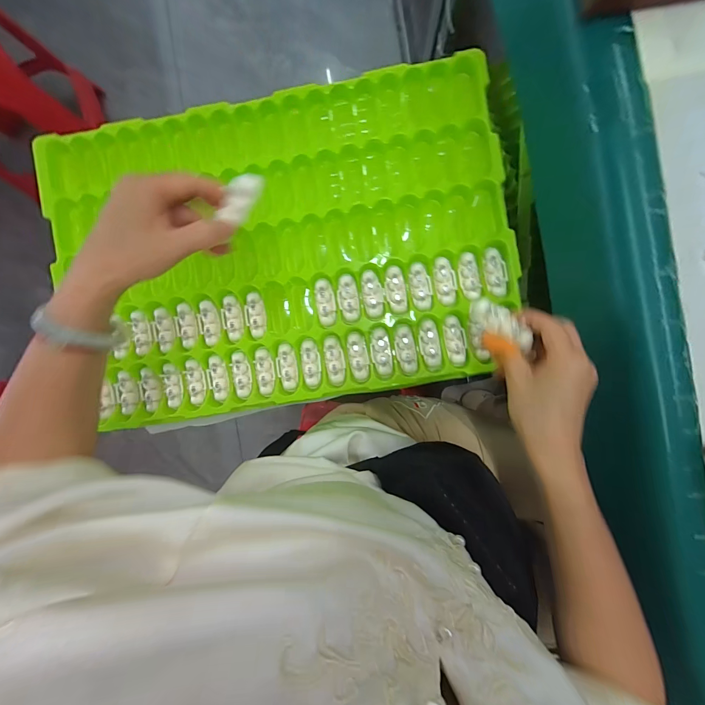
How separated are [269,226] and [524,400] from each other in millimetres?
361

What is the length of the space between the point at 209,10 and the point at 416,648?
1.834 metres

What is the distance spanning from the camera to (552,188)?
1.127 ft

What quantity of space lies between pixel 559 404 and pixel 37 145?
672 mm

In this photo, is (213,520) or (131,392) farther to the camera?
(131,392)

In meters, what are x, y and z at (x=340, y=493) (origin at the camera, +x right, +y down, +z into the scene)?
(-0.009, 0.108, 0.254)

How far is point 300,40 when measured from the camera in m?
1.173

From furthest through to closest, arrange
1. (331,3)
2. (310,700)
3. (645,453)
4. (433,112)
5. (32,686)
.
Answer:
(331,3)
(433,112)
(645,453)
(310,700)
(32,686)

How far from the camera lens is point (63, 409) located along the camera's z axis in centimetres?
26.5

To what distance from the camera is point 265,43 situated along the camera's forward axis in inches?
46.84

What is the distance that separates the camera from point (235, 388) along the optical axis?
0.434 metres

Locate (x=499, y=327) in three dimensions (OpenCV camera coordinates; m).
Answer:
(0.139, -0.023, 0.312)

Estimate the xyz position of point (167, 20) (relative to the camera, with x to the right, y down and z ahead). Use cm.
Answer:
(-68.2, -122.8, 122.1)

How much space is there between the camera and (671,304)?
11.07 inches

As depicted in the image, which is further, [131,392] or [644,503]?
[131,392]

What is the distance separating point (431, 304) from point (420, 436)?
0.557 feet

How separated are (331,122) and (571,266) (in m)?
0.340

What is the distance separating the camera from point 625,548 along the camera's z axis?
30.8 centimetres

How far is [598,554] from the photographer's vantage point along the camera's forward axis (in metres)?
0.258

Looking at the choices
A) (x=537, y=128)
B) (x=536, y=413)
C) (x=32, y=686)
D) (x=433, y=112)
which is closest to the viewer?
(x=32, y=686)

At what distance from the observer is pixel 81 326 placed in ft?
0.818

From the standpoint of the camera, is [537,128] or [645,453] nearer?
[645,453]

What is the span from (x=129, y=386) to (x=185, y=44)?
144.9 cm
